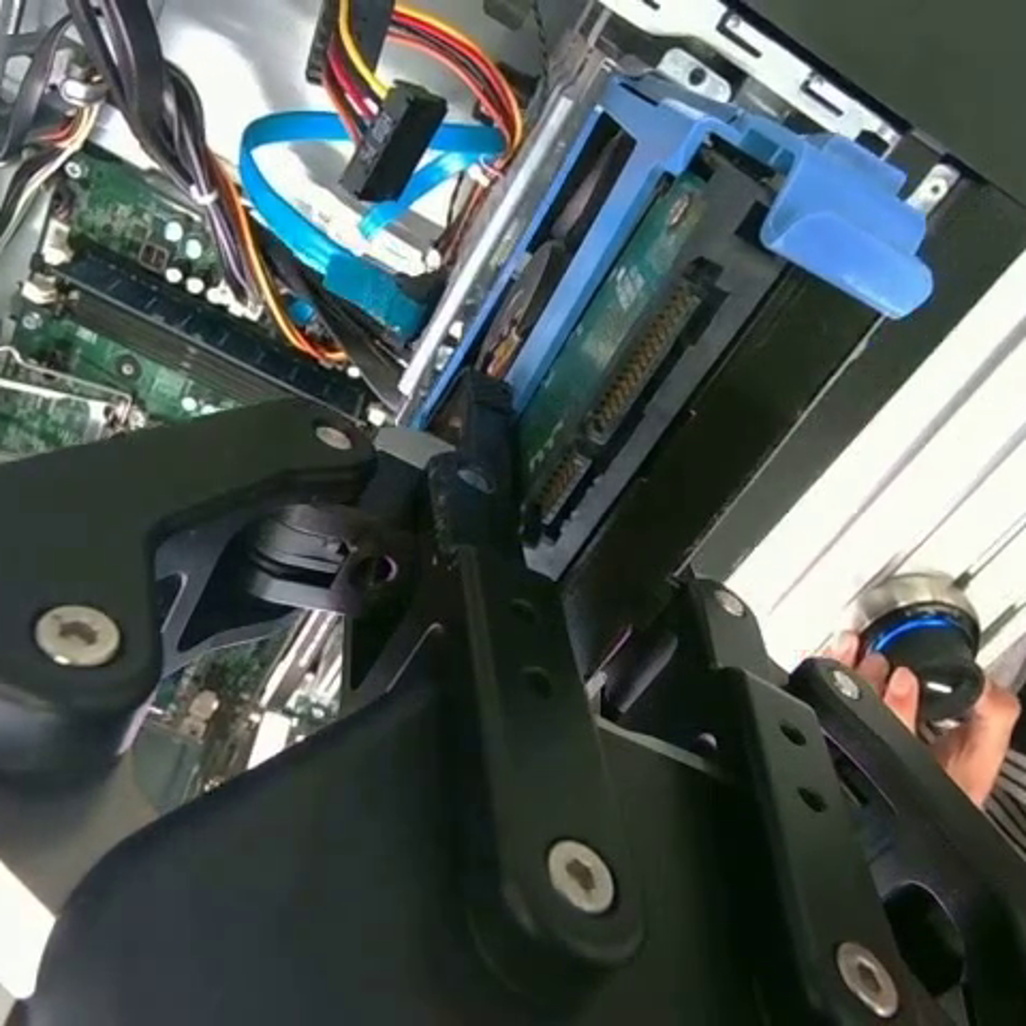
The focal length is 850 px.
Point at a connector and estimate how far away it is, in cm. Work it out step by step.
Pixel: (392, 150)
Edges: (361, 200), (425, 91)
Span in the image = sqrt((425 - 361)^2 + (200 - 91)^2) = 126 px
True span: about 2.5 cm
Depth = focal length * true span / span in the image = 850 * 2.5 / 126 = 16.9 cm
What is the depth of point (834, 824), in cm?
8.2
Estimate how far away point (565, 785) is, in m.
0.070
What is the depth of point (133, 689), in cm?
6.5
